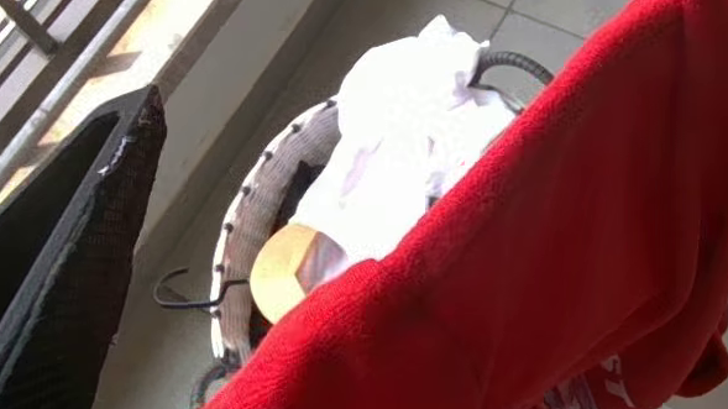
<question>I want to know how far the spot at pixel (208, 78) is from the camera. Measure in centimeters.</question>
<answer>101.6 centimeters.</answer>
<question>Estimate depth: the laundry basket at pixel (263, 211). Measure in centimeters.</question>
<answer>79.8 centimeters.</answer>
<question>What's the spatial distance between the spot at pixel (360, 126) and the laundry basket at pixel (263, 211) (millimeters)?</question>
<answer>129 millimeters.</answer>
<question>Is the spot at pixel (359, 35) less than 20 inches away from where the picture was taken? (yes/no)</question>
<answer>No.</answer>
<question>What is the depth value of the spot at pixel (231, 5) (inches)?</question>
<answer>38.4 inches.</answer>
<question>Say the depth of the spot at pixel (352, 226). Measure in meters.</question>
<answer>0.746 meters.</answer>
